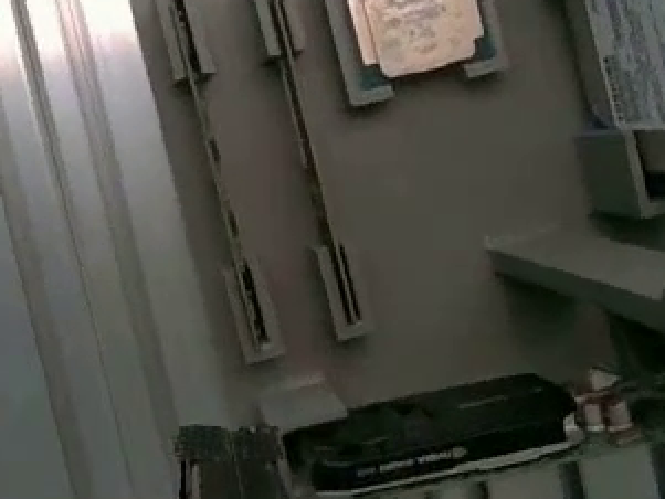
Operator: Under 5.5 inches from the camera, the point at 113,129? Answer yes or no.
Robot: no
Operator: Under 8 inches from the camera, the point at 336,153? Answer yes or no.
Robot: no
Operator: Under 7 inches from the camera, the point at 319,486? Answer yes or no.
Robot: no
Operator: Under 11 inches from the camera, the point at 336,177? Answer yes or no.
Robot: no
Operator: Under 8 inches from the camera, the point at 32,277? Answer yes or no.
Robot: no
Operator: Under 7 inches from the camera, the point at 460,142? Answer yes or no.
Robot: no
